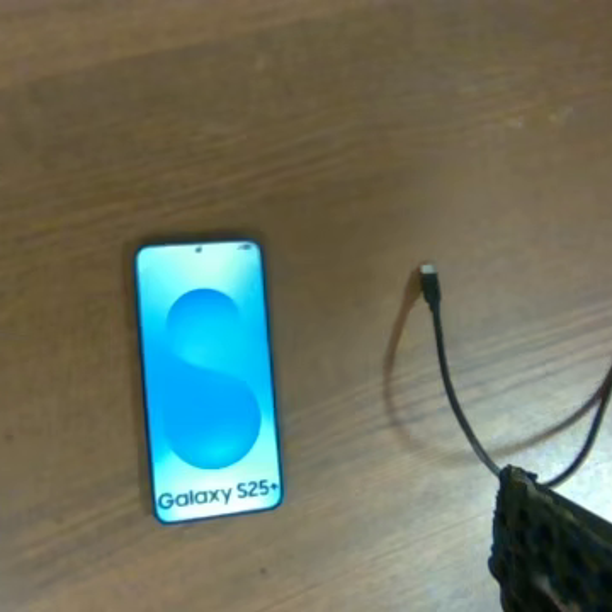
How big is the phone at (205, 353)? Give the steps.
Actual span: about 15.6 cm
Edges: (195, 244), (220, 515)
Apparent span = sqrt((220 - 195)^2 + (515 - 244)^2) = 272 px
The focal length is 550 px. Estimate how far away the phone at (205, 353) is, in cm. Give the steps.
Depth = focal length * actual span / apparent span = 550 * 15.6 / 272 = 31.5 cm
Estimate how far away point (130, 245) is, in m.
0.325
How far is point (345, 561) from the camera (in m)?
0.336
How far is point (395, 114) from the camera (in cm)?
36.5
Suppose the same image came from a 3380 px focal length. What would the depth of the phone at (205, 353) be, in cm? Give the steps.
Depth = focal length * actual span / apparent span = 3380 * 15.6 / 272 = 193.9 cm
